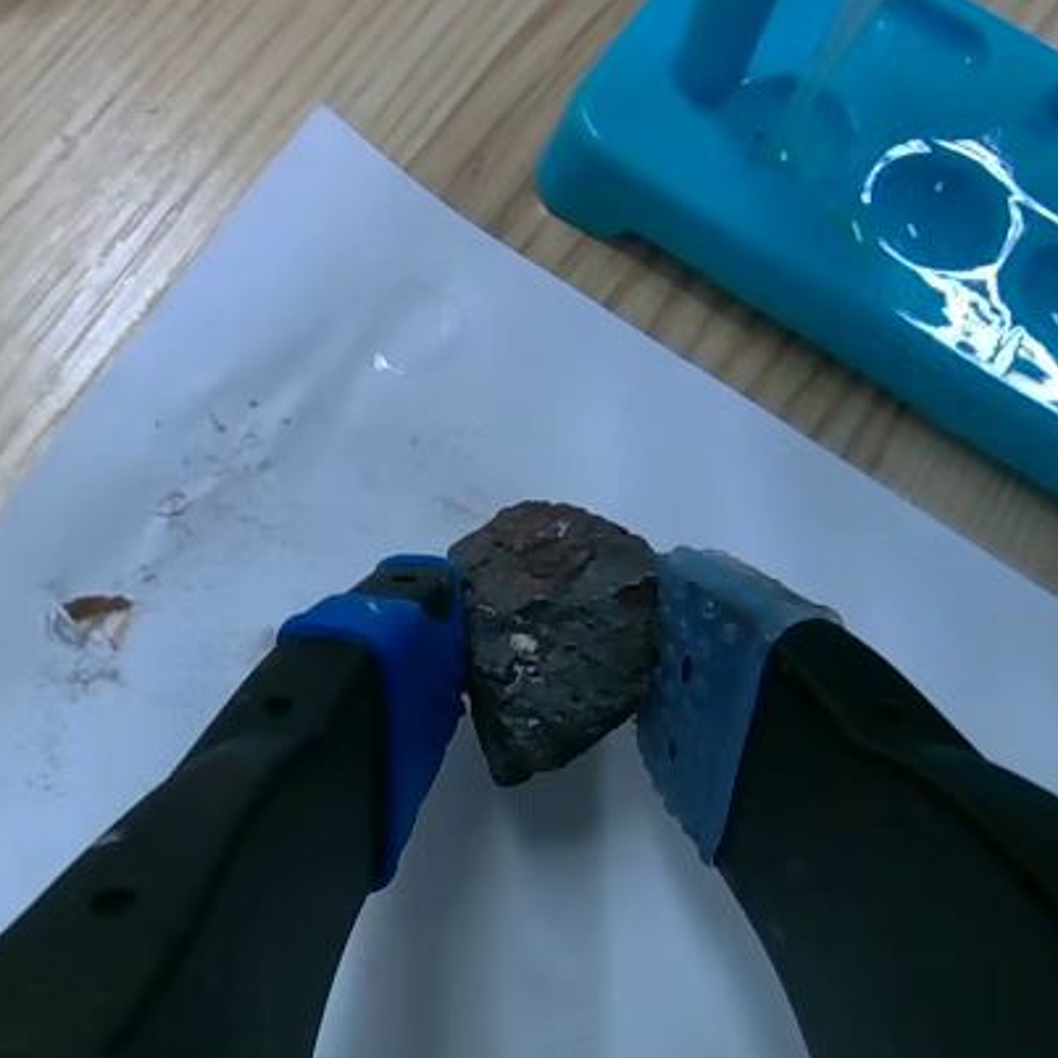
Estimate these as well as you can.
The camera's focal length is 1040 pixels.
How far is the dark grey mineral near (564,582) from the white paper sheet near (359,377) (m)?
Just about 0.038 m.
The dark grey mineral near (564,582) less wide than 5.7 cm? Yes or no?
Yes
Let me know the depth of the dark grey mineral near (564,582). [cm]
It's roughly 12.9 cm from the lens.
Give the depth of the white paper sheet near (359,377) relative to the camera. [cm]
The camera is 13.4 cm from the white paper sheet near (359,377).
